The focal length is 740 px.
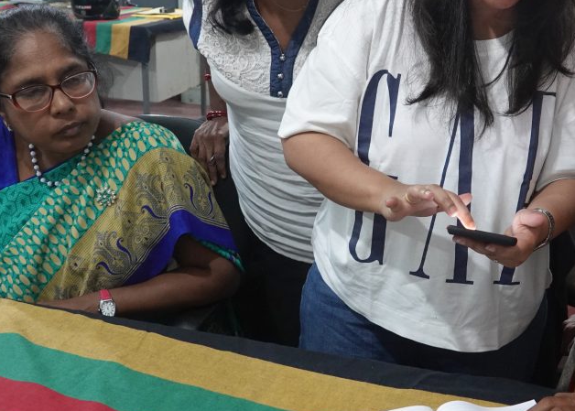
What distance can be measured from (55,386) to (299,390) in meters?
0.34

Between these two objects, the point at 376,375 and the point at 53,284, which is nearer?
the point at 376,375

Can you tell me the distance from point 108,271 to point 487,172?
785 mm

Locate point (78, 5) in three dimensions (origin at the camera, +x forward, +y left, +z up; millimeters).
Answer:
(3962, 1072, 1036)

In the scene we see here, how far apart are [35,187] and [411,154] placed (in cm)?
77

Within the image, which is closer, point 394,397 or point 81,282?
point 394,397

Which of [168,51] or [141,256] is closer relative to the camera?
[141,256]

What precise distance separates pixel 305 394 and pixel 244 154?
24.7 inches

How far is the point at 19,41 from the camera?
1.42 meters

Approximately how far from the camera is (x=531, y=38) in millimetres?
1045

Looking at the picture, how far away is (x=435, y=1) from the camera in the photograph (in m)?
1.05

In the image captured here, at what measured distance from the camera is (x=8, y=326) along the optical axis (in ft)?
4.06

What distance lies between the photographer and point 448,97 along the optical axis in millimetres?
1032

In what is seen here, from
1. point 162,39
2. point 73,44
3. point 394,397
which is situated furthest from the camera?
point 162,39

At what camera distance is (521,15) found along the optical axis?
3.49 ft

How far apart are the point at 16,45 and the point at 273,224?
58 centimetres

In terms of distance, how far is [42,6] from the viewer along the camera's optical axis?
1.55m

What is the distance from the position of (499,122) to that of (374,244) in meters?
0.26

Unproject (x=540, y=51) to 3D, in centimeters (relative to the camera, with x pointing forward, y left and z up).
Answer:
(104, -37, 22)

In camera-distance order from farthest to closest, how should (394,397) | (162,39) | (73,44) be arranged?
(162,39) > (73,44) > (394,397)

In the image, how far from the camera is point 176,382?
1084 mm

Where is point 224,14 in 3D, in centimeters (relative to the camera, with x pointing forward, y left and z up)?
(147, 12, 38)

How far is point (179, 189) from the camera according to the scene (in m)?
1.48
